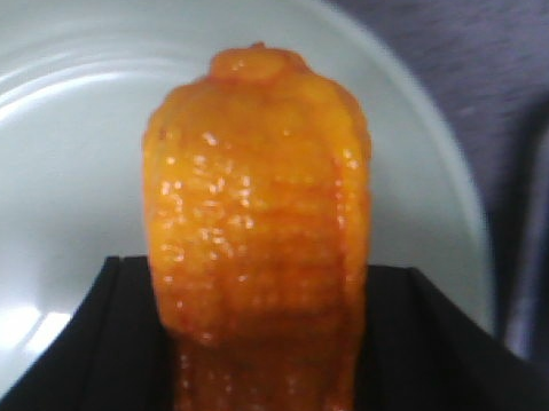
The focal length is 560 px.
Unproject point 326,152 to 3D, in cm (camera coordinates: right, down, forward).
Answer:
(0.8, -0.9, 9.2)

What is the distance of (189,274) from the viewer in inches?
3.63

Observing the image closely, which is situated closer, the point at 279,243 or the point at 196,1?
the point at 279,243

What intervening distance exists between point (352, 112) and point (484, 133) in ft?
0.302

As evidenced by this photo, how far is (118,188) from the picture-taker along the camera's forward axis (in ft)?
0.514

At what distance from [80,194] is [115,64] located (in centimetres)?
3.7

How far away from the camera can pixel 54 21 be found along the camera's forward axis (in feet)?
0.465

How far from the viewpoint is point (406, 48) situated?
17.0 cm

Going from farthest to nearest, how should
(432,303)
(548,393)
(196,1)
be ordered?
(196,1) → (432,303) → (548,393)

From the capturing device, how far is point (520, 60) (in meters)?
0.175

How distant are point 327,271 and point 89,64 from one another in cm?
9.3

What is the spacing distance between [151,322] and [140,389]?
0.015m

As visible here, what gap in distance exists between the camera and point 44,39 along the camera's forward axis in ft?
0.472

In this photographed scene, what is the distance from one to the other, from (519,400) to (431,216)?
0.275 ft

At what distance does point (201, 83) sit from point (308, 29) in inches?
2.09

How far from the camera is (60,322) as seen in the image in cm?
15.8

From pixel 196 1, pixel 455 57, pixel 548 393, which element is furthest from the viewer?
pixel 455 57

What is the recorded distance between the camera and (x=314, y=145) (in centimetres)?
9.2

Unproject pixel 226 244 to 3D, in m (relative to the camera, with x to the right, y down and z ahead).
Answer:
(-0.008, 0.006, 0.090)

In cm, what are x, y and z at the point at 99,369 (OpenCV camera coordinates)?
(-2.6, 2.4, 8.3)

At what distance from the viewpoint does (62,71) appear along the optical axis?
0.149 m

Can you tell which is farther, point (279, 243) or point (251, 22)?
point (251, 22)

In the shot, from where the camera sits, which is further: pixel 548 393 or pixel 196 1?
pixel 196 1
